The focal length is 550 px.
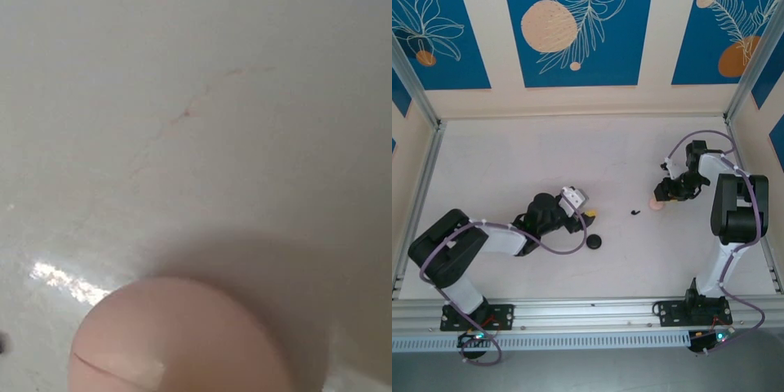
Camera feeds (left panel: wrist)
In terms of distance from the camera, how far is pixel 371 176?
9.6 cm

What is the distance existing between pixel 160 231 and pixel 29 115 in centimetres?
4.1

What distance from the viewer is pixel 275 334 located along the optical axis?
0.109 m

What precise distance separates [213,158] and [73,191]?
0.117 ft

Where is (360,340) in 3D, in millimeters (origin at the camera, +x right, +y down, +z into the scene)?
(31, 27, 102)

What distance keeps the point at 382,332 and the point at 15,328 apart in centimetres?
9.2

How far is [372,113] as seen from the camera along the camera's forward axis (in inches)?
3.69

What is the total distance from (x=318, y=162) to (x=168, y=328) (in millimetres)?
40

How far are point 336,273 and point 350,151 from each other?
2.3 cm

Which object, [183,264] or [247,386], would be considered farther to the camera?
[183,264]

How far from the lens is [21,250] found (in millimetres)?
134

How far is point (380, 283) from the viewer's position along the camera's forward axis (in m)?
0.098

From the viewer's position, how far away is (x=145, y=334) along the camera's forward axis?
10.0cm

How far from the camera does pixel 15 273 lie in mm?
137

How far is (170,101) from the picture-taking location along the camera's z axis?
4.31 inches

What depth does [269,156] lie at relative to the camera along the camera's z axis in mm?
103

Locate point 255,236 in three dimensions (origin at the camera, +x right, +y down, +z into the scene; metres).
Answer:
(0.012, 0.008, 0.107)

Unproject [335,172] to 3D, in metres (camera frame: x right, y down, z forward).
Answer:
(0.025, -0.004, 0.098)

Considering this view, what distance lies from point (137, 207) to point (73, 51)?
35 mm
